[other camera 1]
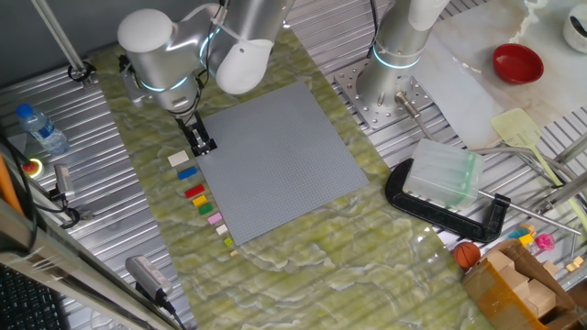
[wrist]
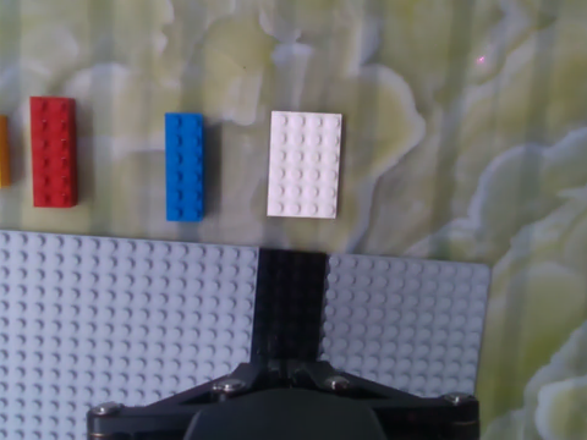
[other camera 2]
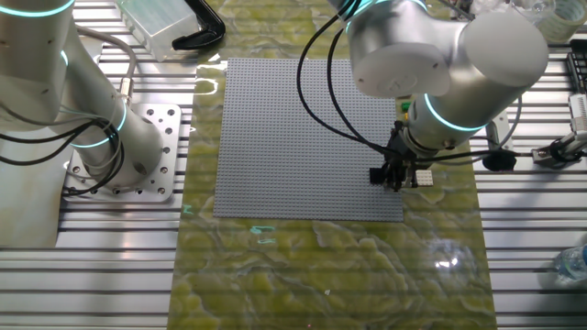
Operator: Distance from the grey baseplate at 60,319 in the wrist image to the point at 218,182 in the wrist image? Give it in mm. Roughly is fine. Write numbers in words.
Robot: Ninety-eight millimetres.
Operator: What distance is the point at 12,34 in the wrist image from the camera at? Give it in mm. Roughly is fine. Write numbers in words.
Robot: Two hundred forty millimetres.
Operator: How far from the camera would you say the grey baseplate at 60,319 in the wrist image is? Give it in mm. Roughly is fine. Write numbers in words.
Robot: Two hundred sixty-one millimetres.
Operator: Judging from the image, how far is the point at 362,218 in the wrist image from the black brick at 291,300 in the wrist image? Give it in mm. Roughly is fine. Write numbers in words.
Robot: Fifty-two millimetres.
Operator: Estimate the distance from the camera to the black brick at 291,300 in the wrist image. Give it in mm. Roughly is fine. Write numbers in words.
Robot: Two hundred sixty-three millimetres.
